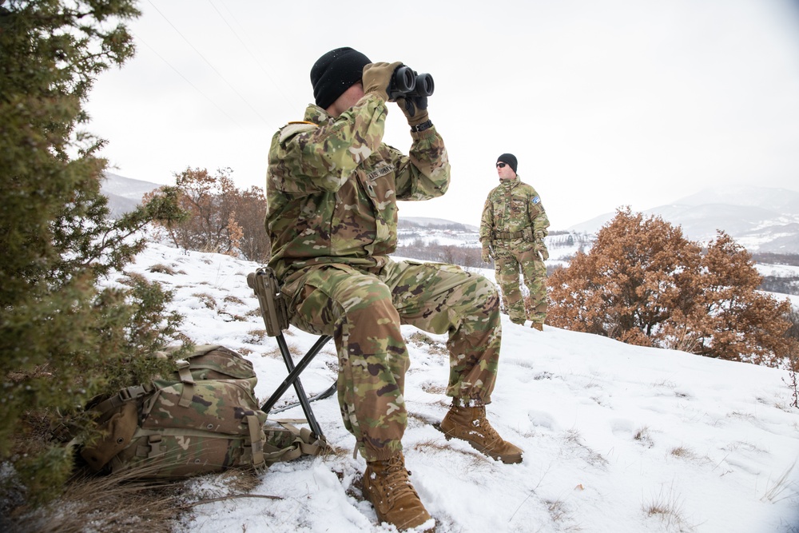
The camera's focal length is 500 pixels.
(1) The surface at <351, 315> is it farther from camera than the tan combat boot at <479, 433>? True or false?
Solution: False
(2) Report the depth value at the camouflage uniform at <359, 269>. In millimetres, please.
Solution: Approximately 1538 mm
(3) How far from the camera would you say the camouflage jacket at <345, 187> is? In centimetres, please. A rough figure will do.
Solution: Approximately 154 cm
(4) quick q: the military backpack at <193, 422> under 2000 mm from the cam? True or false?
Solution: True
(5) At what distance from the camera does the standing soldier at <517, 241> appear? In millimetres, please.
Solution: Approximately 4620 mm
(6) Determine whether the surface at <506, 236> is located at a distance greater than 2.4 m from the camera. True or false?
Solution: True
